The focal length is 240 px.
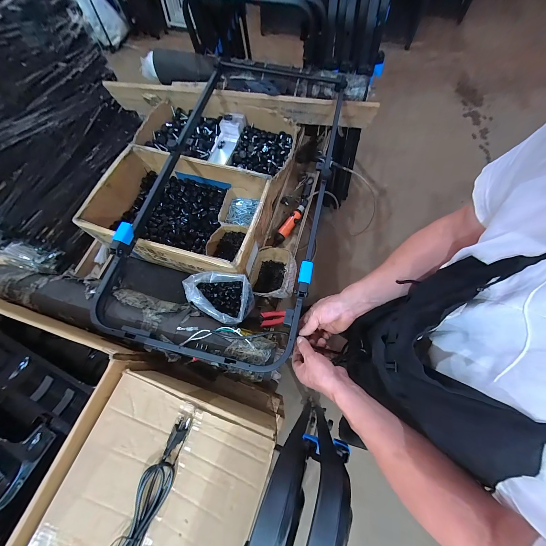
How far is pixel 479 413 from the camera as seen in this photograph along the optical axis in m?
0.244

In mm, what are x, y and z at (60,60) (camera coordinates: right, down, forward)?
(-1035, -1035, 1155)

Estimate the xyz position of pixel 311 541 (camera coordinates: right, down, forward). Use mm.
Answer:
(49, 344, 304)

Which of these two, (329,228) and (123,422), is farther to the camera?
(329,228)

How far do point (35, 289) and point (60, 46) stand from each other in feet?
4.209

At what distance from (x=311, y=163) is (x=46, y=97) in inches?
49.49

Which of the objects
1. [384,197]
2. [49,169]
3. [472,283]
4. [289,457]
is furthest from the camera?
[384,197]

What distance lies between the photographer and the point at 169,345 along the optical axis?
0.532 m

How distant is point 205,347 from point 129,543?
32.7cm

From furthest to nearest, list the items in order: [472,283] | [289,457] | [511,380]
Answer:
[289,457]
[472,283]
[511,380]

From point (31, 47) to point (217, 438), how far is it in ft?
5.678

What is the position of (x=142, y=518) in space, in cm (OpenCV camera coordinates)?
(-22.4, 42.4, 41.0)

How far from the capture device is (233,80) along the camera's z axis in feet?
3.274

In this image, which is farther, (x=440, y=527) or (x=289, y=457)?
(x=289, y=457)

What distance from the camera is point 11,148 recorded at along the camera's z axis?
3.577ft

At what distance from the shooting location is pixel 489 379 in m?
0.253

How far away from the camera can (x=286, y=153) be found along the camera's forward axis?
3.134ft

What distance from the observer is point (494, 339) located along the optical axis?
26.4 centimetres

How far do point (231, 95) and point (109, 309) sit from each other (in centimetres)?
90.4

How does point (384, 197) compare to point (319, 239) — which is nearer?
point (319, 239)

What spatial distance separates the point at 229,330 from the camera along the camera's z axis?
1.915 feet

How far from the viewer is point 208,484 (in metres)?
0.429

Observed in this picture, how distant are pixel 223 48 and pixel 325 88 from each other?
0.671 meters
